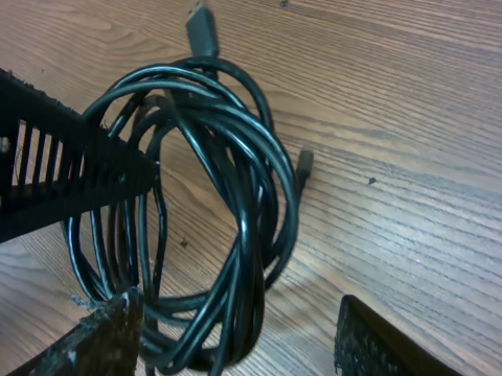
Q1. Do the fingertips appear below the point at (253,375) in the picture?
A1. no

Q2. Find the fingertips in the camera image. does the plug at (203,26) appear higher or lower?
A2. higher

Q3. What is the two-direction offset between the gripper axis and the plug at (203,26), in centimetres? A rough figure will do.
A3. 5 to the left, 8 up

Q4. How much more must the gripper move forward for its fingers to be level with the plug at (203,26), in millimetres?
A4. 348

